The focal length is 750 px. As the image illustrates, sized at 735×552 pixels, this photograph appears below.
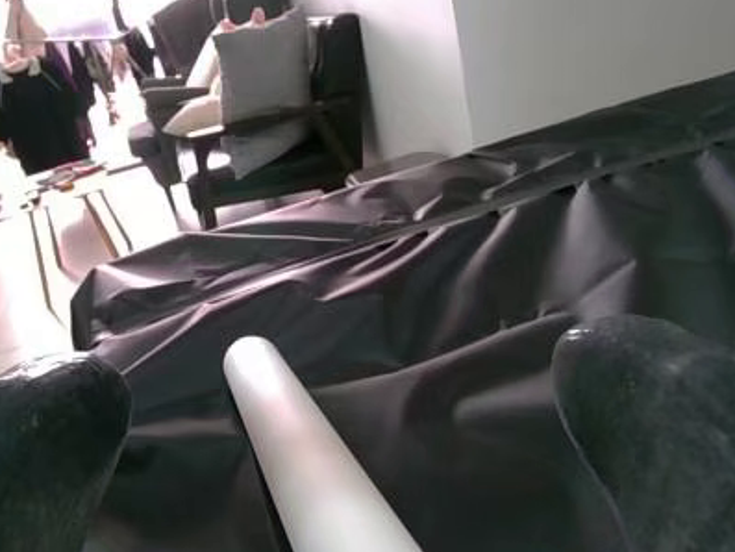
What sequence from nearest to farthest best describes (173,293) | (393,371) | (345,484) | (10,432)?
(10,432)
(345,484)
(393,371)
(173,293)

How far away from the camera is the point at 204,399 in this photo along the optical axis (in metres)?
0.33

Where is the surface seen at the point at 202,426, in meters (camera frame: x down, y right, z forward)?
(0.064, -0.071, 0.313)

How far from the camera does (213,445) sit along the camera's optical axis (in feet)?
0.98

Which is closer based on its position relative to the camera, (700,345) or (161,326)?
(700,345)

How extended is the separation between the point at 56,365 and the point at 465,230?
1.317 ft

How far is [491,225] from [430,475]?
0.24 metres

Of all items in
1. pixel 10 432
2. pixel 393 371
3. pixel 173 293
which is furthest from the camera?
pixel 173 293

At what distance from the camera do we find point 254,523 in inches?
9.95

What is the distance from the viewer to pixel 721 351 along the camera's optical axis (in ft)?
0.28

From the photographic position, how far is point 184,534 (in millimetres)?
253

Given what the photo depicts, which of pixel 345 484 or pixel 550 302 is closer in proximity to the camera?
pixel 345 484

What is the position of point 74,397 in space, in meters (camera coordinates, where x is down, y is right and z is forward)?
(0.014, -0.034, 0.084)

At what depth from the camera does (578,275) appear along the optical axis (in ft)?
1.32

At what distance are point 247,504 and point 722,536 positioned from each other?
0.21 m

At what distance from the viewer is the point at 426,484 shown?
259 millimetres

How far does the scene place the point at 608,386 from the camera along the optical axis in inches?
3.65

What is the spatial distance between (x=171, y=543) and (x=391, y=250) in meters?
0.25

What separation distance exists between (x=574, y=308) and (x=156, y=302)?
247mm

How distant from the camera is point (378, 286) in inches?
16.50

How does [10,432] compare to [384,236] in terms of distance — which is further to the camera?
[384,236]

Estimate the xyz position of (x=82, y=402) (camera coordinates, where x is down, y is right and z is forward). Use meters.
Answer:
(0.015, -0.034, 0.085)
